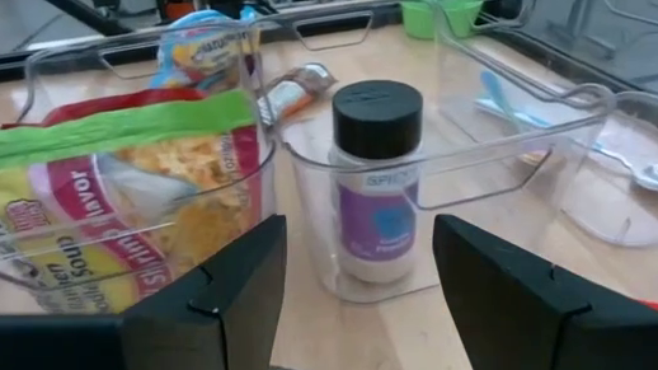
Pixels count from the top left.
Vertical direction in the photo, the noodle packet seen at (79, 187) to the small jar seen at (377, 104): up.
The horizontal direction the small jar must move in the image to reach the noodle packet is left.
